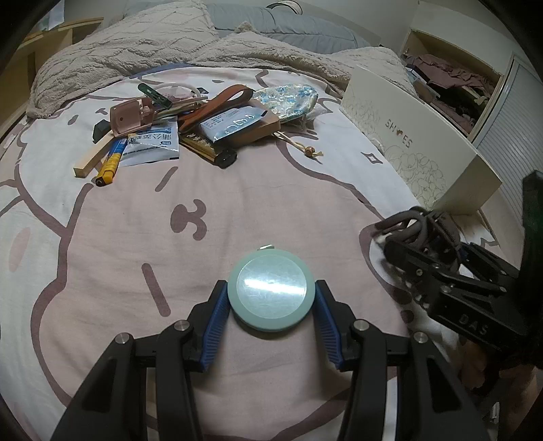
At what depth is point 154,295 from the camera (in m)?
0.106

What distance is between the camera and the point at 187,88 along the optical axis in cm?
29.5

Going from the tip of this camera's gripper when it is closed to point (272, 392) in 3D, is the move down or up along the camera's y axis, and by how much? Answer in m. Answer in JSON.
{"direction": "down", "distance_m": 0.049}

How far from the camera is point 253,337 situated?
4.11 inches

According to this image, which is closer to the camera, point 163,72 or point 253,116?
point 253,116

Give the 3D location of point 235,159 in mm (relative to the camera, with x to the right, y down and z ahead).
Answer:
(-34, -74, 197)

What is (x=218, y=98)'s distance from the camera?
21.6cm

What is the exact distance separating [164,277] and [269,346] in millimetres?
74

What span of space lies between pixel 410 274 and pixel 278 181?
13.6cm

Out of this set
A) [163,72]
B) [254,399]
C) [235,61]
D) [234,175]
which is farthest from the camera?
[235,61]

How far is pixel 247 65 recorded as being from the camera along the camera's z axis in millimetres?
388

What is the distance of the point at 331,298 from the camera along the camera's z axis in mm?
98

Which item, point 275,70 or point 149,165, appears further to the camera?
point 275,70

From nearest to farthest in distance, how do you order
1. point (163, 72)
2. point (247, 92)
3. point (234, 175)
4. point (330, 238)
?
1. point (330, 238)
2. point (234, 175)
3. point (247, 92)
4. point (163, 72)

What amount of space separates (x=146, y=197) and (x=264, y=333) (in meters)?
0.138

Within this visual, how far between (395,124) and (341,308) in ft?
1.014

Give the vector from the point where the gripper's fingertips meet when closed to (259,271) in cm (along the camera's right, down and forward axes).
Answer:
(-0.6, -1.3, -1.6)

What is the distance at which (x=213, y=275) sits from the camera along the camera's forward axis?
0.123m

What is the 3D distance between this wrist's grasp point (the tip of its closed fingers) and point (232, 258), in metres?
0.030

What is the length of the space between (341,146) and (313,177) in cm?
10.4

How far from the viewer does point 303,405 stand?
0.083 meters

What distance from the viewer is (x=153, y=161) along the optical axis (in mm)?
179

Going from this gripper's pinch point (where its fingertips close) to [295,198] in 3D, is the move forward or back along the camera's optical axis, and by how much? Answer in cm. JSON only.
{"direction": "forward", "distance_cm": 4.6}

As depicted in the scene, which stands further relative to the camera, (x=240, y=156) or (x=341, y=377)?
(x=240, y=156)

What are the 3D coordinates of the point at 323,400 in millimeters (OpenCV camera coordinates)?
(30, 93, 86)

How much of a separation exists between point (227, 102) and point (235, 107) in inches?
0.45

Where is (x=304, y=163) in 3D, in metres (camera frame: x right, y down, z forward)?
(0.037, -0.075, 0.211)
